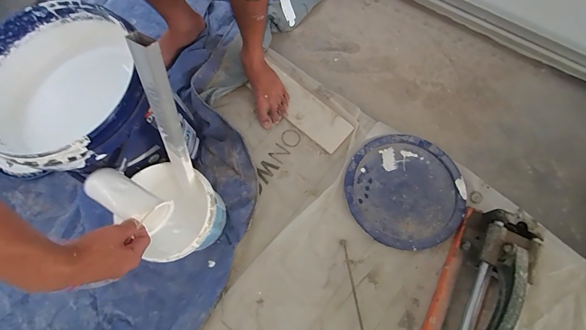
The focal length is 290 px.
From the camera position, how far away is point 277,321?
0.695m

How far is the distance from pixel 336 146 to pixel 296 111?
0.156 m

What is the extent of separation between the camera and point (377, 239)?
2.356 ft

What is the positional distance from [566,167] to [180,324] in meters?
1.086

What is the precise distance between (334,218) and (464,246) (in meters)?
0.317

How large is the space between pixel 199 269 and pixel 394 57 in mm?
865

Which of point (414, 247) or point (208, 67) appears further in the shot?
point (208, 67)

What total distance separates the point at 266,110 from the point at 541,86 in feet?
2.771

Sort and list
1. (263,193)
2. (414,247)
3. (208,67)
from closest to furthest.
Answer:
(414,247) < (263,193) < (208,67)

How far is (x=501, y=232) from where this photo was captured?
633 millimetres

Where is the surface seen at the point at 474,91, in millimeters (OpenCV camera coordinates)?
(566, -229, 900)

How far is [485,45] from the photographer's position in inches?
36.47

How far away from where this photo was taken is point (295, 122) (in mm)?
832

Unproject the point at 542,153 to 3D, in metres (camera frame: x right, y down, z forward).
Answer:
(0.701, -0.033, 0.811)

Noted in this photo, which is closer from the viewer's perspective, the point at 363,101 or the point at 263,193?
the point at 263,193

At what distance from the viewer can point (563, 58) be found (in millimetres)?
851

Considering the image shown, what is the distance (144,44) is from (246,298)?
59.7 centimetres

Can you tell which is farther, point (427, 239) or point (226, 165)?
point (226, 165)

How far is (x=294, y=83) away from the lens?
2.828 feet

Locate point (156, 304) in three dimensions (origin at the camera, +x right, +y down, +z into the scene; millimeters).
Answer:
(-334, 342, 710)

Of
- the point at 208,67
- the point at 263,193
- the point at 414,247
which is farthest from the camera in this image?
the point at 208,67

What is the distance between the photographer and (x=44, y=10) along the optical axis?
0.540 metres

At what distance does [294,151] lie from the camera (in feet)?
2.684
